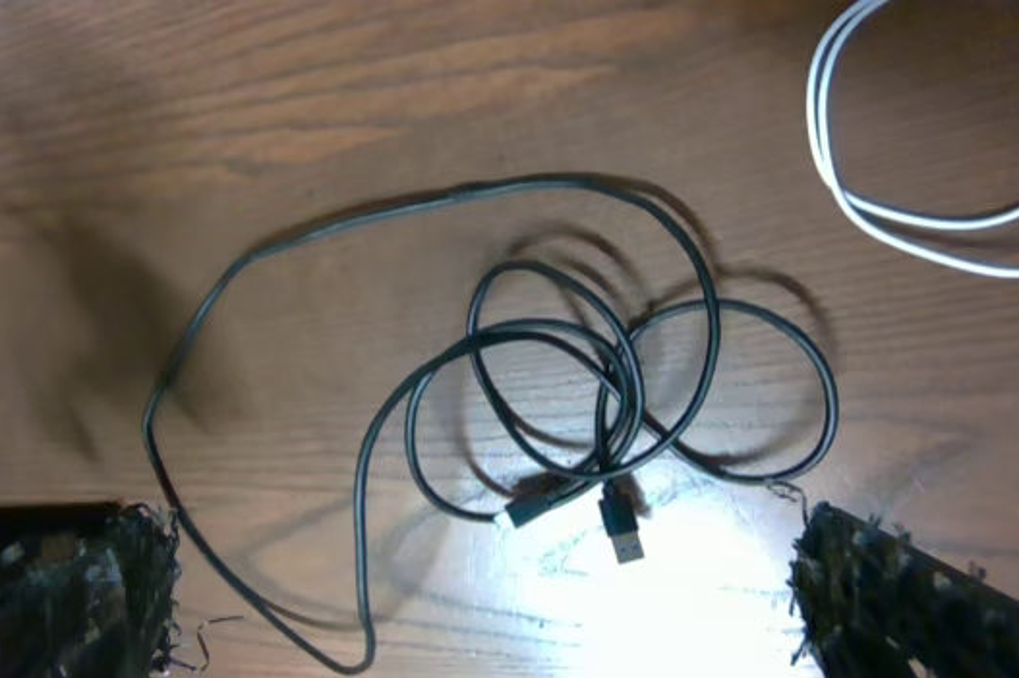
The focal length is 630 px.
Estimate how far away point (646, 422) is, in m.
0.290
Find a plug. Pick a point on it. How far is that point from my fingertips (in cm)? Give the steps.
Where the fingertips would meet: pixel (468, 575), depth ≈ 9.5 cm
Plug: pixel (619, 520), depth ≈ 29.4 cm
Forward = object depth - fingertip depth = 29.4 - 9.5 = 19.9 cm
Right of the fingertips ≈ 7.0 cm
Down from the fingertips ≈ 4.8 cm
Distance = sqrt(forward^2 + right^2 + down^2) = sqrt(19.9^2 + 7.0^2 + 4.8^2) = 21.6 cm
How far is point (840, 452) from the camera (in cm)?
26.6
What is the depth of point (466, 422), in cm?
31.8
